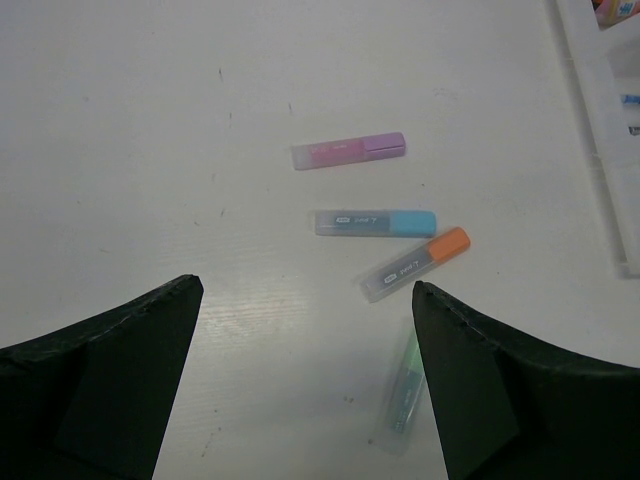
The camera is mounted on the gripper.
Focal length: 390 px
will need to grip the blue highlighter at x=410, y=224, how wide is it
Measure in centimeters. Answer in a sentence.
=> My estimate is 2.4 centimetres.
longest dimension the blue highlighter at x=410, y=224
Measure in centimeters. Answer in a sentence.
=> I'd guess 11.7 centimetres.
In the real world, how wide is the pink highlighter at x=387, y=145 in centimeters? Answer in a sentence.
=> I'd say 2.6 centimetres.
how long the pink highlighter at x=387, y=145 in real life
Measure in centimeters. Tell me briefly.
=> 11.5 centimetres or so.
